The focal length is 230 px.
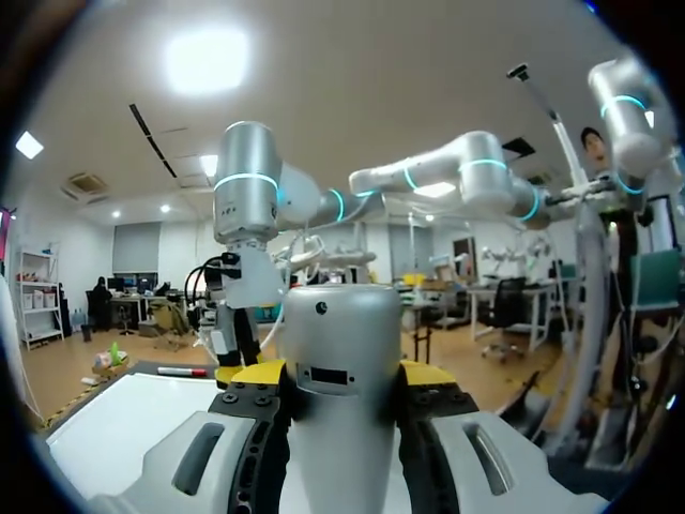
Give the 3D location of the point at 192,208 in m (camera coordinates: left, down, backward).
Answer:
(3.238, -1.179, -3.797)

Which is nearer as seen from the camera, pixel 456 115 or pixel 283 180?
pixel 283 180

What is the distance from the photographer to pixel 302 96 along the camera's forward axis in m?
1.655

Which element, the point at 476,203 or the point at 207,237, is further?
the point at 207,237

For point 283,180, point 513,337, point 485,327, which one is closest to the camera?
point 283,180

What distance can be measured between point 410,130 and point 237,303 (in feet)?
8.848

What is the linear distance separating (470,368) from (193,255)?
515.6 cm

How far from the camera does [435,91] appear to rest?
1546 mm

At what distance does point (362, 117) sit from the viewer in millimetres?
2041

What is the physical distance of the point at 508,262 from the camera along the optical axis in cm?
294.3

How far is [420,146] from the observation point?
2.565m

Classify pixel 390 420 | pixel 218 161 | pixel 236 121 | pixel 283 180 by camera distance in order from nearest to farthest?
pixel 390 420 < pixel 218 161 < pixel 283 180 < pixel 236 121

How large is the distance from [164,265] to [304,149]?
155.44 inches

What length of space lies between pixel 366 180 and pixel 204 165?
2923mm

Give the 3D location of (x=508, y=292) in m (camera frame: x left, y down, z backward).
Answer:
(-1.760, 0.305, -2.021)

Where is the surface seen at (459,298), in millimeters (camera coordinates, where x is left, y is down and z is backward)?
(-2217, 660, -4099)

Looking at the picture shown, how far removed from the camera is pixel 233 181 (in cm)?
26.4

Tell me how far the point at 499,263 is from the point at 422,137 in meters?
2.102

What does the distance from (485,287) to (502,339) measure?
2.716 ft

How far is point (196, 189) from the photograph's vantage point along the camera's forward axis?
10.170 ft

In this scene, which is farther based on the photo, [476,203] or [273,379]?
[476,203]

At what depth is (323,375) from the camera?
7.5cm

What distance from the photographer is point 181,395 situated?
0.981ft
